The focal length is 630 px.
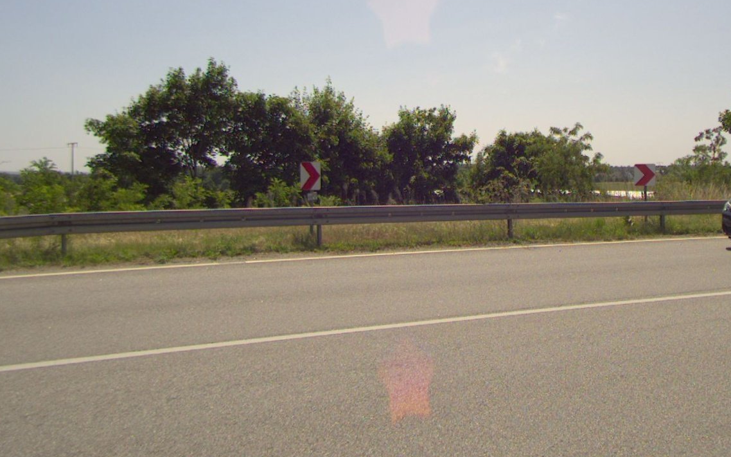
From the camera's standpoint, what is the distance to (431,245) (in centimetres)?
1138

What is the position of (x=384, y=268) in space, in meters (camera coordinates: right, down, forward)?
(0.28, 0.54, 8.91)

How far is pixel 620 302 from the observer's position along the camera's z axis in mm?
7020

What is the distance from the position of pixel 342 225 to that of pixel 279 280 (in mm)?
5745

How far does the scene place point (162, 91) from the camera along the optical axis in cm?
2729

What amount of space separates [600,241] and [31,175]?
1922 centimetres

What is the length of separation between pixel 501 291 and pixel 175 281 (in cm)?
400

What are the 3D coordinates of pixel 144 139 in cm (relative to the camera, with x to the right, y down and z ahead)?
(-970, -381, 2892)

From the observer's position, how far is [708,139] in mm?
38550

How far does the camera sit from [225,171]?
2924 centimetres

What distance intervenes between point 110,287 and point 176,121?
72.2ft

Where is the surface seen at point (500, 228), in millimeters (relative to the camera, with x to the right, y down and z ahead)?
(2735, 4, 12675)

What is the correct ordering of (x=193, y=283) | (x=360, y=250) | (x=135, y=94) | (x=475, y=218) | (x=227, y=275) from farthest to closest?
(x=135, y=94) → (x=475, y=218) → (x=360, y=250) → (x=227, y=275) → (x=193, y=283)

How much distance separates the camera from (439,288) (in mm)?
7807

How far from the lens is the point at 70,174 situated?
79.3ft

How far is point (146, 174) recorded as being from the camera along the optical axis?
2642 cm

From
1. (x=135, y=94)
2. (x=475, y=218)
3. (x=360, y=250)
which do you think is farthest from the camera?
(x=135, y=94)

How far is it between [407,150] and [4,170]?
18.5 metres

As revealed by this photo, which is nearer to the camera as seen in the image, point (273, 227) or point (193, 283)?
point (193, 283)

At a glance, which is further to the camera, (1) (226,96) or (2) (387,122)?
(2) (387,122)

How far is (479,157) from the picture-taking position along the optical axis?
121 ft

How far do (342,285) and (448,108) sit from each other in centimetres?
2830

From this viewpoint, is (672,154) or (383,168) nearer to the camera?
(383,168)
